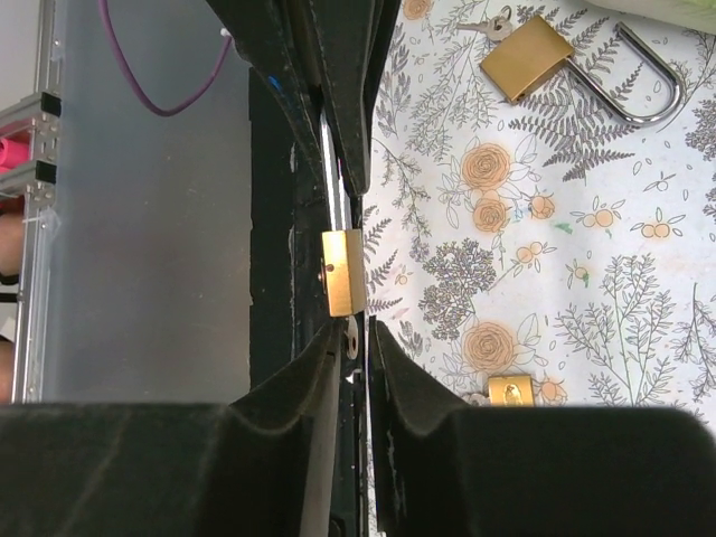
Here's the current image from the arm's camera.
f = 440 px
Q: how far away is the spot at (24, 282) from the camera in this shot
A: roughly 0.670 m
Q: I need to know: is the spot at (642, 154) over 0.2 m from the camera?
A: yes
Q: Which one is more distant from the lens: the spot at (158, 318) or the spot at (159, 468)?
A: the spot at (158, 318)
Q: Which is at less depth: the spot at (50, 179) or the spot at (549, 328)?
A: the spot at (549, 328)
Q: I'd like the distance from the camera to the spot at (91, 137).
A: roughly 0.627 m
